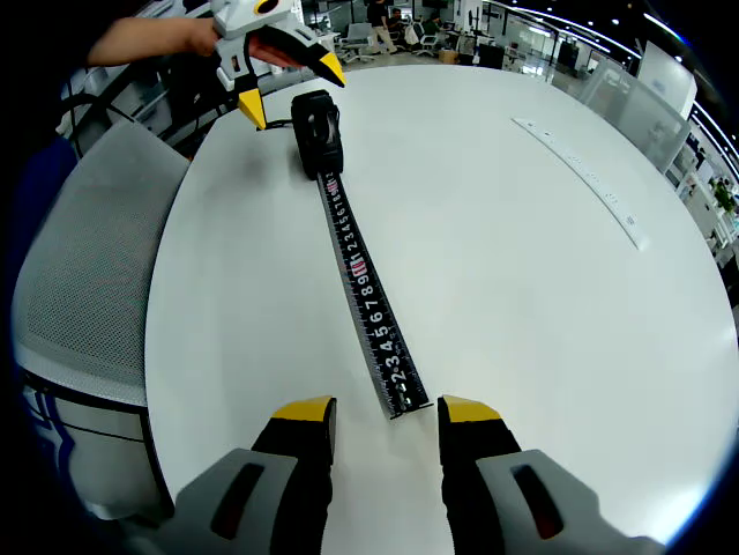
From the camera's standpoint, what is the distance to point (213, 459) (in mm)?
119

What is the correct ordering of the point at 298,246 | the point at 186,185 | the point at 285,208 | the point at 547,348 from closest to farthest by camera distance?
the point at 547,348 → the point at 298,246 → the point at 285,208 → the point at 186,185

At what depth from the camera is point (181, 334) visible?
168mm

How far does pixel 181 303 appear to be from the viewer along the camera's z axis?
0.183 m

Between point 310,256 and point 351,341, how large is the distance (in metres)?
0.080

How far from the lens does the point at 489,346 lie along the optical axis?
0.152 metres

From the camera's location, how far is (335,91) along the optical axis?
392mm

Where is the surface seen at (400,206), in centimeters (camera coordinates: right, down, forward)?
(1.9, -6.9, 21.3)

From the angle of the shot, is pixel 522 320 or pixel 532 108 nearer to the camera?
pixel 522 320

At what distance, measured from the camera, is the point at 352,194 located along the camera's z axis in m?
0.224

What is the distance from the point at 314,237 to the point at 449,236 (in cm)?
11.4

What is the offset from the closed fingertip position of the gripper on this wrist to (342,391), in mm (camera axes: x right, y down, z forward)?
(-28, 7, 20)

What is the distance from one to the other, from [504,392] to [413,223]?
0.150 m

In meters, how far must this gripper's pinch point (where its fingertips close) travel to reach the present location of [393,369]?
0.017

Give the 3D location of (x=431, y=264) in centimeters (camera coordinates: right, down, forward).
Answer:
(4.0, -1.5, 18.4)

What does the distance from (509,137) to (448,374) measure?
33.6 centimetres

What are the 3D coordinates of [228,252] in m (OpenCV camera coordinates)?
(-0.147, -0.030, 0.205)

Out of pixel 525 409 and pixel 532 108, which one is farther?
pixel 532 108

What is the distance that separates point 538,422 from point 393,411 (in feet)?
0.345

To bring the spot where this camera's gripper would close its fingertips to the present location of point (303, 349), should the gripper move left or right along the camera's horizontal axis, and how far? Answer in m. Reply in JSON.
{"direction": "left", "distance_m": 0.057}

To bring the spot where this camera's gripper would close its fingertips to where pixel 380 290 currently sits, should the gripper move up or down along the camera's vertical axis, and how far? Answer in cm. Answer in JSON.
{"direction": "up", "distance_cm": 5.7}

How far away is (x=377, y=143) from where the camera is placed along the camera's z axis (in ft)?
0.875

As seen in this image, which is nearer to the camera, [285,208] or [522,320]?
[522,320]

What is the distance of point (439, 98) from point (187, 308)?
0.490 m

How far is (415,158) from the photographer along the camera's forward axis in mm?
247

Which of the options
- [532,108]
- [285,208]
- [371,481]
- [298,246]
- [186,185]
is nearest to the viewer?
[371,481]

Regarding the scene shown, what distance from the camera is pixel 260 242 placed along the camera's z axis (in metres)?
0.207
